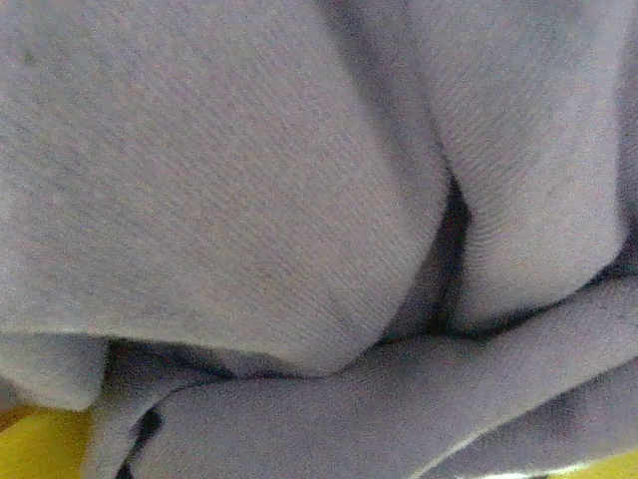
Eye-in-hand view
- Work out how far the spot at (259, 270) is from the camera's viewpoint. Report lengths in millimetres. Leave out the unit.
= 61
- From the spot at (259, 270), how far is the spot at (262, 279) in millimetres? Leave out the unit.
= 2
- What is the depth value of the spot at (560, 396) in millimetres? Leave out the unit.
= 75
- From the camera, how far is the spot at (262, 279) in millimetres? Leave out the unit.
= 62
